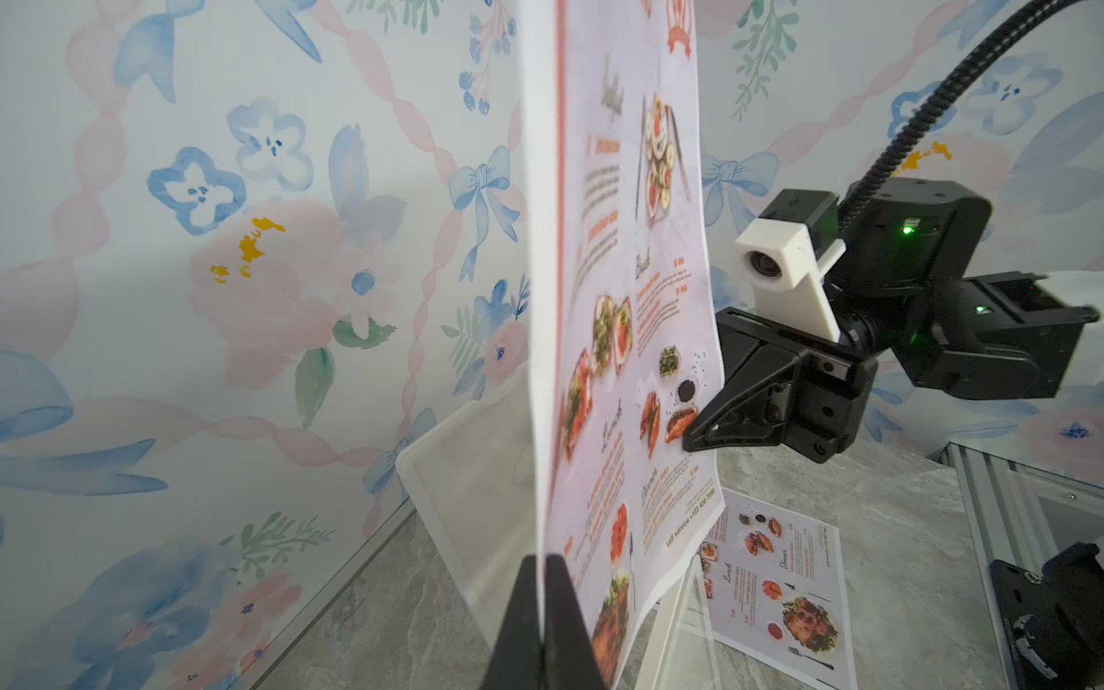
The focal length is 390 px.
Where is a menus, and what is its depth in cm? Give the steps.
Pixel: (776, 593)
Opposite edges: (708, 599), (844, 583)
Apparent size = √((844 − 708)² + (599 − 583)²) = 137 px
Real size ≈ 18.3 cm
Distance = focal length × real size ÷ apparent size = 390 × 18.3 ÷ 137 = 52.1 cm
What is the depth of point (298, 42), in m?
0.348
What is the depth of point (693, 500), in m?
0.240
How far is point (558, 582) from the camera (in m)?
0.082
